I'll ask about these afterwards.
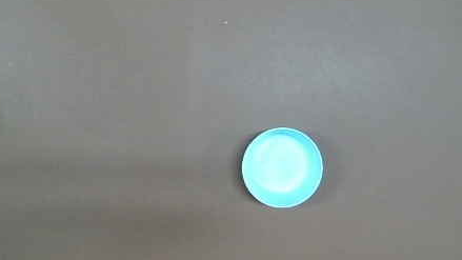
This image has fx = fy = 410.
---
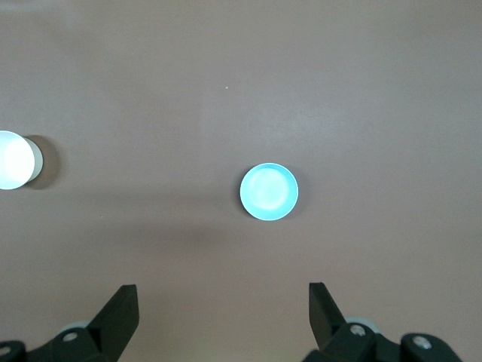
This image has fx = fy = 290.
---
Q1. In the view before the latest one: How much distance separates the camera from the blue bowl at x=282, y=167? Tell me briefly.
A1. The blue bowl at x=282, y=167 sits about 64.3 centimetres away.

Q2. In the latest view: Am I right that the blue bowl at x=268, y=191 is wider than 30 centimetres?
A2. No.

